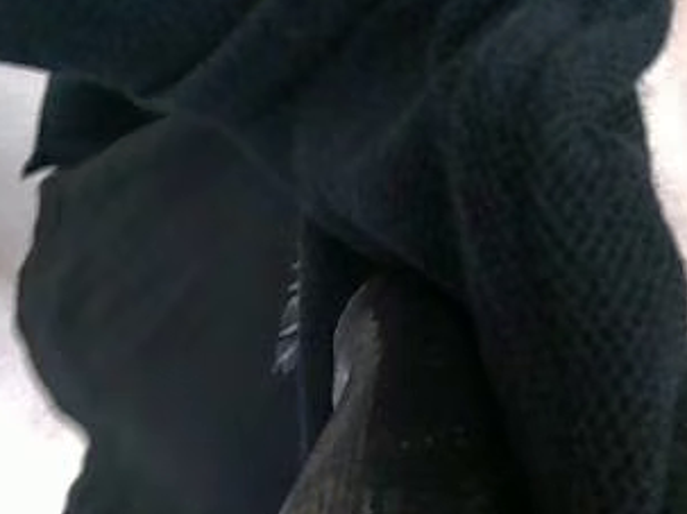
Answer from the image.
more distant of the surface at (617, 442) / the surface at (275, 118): the surface at (275, 118)
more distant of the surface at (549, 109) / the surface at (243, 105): the surface at (243, 105)
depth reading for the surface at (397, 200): 73 mm
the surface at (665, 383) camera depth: 59 mm
